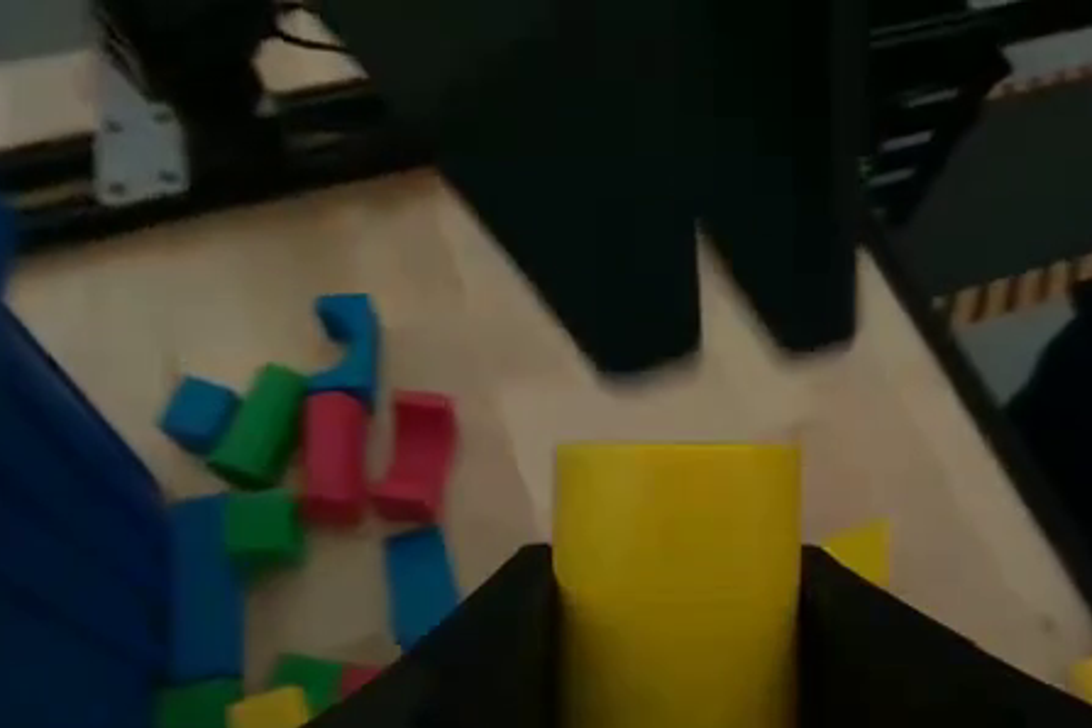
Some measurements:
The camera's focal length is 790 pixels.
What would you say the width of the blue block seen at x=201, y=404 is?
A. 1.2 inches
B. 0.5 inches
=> A.
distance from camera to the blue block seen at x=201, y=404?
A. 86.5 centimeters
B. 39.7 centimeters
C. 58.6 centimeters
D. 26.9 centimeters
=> B.
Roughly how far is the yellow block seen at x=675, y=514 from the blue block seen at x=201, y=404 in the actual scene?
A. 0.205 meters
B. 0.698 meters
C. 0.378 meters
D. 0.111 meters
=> C.
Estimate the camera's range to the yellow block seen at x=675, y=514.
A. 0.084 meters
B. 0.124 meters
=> A.
